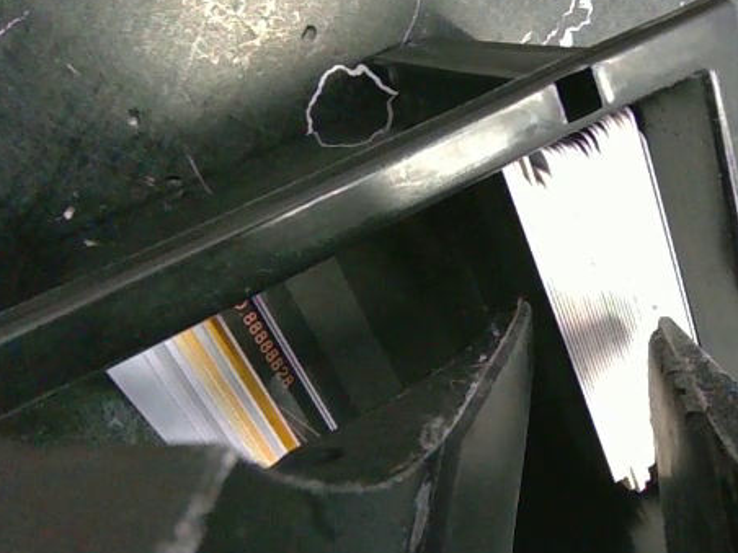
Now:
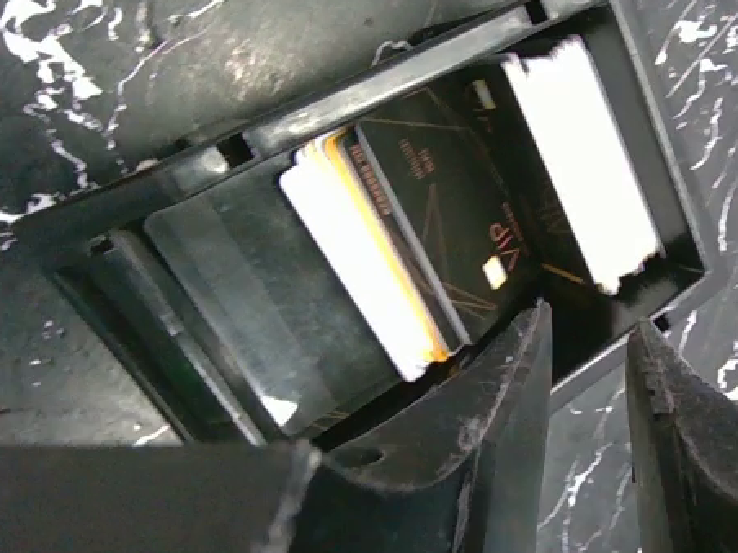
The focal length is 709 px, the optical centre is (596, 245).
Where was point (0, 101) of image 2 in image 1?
out of view
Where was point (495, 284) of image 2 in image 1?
hidden
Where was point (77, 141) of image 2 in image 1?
out of view
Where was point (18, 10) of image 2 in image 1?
out of view
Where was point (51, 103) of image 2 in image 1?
out of view
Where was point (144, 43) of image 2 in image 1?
out of view
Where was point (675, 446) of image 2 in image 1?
on the gripper
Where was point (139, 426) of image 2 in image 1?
out of view
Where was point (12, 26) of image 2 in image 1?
out of view
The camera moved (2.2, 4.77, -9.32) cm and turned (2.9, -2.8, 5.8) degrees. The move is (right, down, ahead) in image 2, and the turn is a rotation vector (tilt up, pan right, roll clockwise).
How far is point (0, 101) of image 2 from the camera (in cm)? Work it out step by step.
Match in image 1: out of view, so can't triangulate
Depth by eye ≈ 20.2 cm
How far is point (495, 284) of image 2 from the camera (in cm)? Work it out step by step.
Match in image 1: hidden, so can't triangulate
Depth by eye ≈ 27.6 cm
